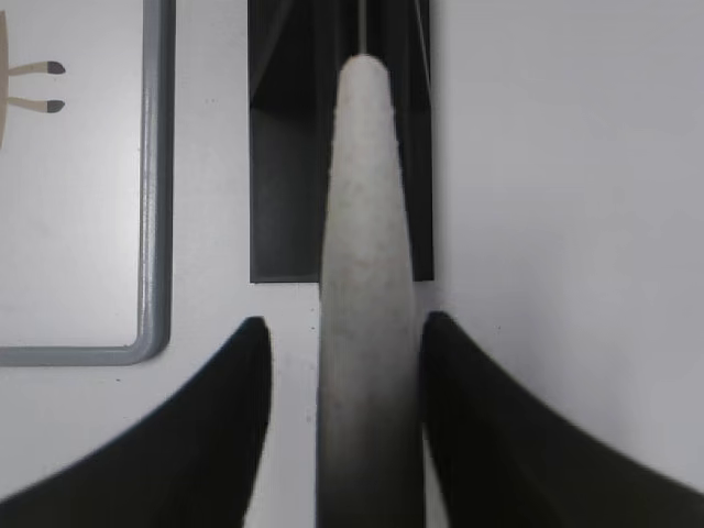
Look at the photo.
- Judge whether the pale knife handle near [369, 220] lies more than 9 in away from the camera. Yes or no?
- no
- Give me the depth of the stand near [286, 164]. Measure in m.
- It's about 0.228 m away.
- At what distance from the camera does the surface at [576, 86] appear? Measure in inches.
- I'd say 9.5 in.
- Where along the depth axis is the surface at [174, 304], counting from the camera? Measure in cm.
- The camera is 22.7 cm from the surface at [174, 304].
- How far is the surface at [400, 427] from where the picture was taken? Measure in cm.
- It's roughly 8.8 cm from the lens.
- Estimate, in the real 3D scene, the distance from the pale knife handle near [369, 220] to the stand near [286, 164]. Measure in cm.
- Approximately 14.2 cm.
